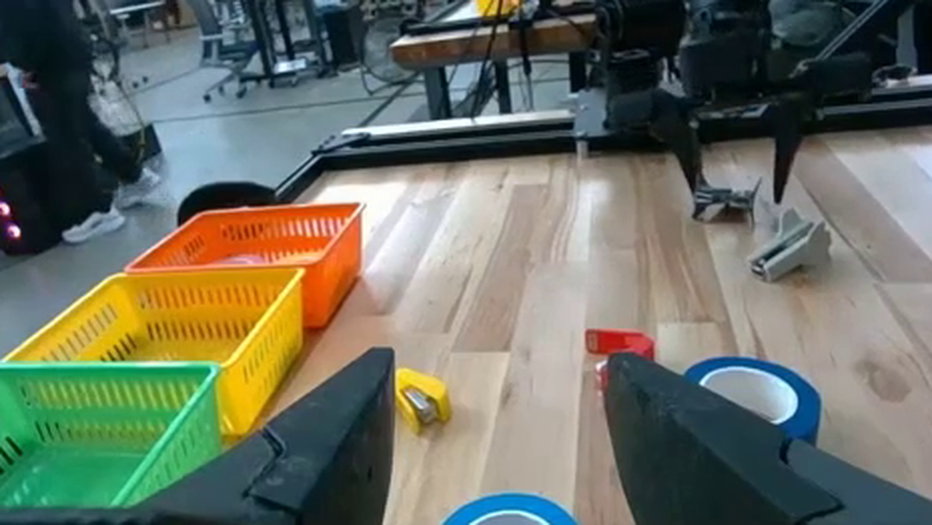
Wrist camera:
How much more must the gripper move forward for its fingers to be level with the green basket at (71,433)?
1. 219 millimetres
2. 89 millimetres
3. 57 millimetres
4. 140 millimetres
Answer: 1.
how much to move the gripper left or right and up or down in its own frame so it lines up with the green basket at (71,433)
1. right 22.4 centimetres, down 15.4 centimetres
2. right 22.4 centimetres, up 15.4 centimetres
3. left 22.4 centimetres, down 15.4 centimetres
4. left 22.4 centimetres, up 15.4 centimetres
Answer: 3.
